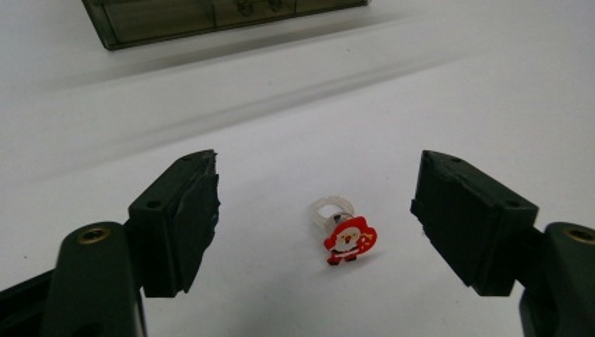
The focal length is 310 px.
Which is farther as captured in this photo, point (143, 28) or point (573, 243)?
point (143, 28)

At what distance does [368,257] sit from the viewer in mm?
142

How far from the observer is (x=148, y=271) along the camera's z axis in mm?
74

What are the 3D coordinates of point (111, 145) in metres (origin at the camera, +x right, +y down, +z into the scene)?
(-0.103, -0.013, 0.167)

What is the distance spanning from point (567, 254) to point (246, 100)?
6.83 inches

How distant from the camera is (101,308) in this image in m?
0.051

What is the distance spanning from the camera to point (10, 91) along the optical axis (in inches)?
7.21

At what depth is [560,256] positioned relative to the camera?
0.060m

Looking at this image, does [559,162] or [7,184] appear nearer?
[7,184]

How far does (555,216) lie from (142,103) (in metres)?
0.247

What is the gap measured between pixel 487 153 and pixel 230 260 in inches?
6.54

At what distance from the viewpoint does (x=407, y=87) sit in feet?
0.727

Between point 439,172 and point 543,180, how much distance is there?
13.7 centimetres

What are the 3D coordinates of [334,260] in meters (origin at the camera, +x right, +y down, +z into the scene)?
(0.017, 0.041, 0.136)

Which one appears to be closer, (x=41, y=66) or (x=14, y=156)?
(x=14, y=156)

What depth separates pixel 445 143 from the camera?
191mm

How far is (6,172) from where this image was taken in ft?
0.495
